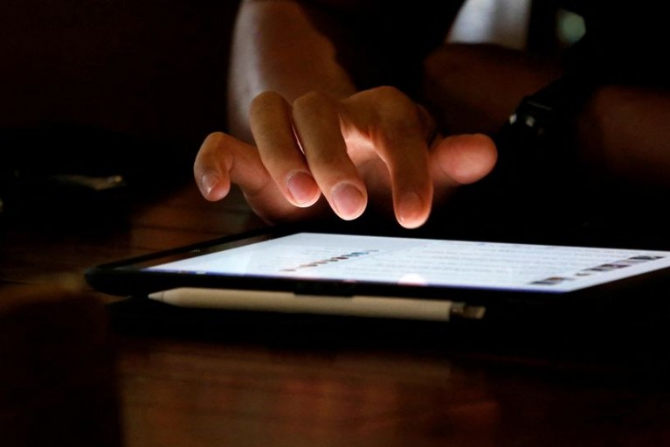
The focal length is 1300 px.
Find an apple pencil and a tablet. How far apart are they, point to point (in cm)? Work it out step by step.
Apple pencil: at (318, 303), depth ≈ 57.9 cm
Tablet: at (404, 277), depth ≈ 58.2 cm
Difference in the image plane ≈ 4.0 cm
Depth difference = 58.2 - 57.9 = 0.3 cm
Total distance = √(difference in the image plane² + depth difference²) = √(4.0² + 0.3²) = 4.0 cm
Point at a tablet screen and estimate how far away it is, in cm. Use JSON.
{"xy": [428, 263], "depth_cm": 61.2}
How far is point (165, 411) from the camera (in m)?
0.52
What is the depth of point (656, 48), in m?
0.92
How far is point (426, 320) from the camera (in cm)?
57.2
